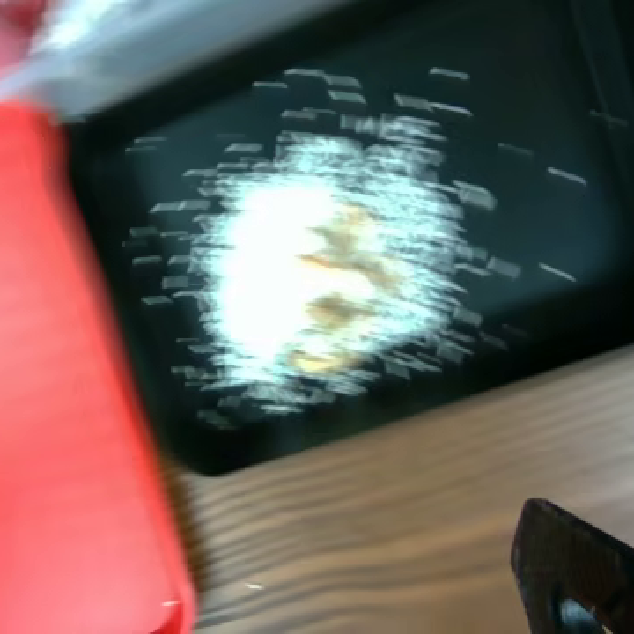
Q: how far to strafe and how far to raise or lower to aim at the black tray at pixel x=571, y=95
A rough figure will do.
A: Right: 0.15 metres, up: 0.05 metres.
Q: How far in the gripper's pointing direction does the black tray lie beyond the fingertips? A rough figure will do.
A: ~0.21 metres.
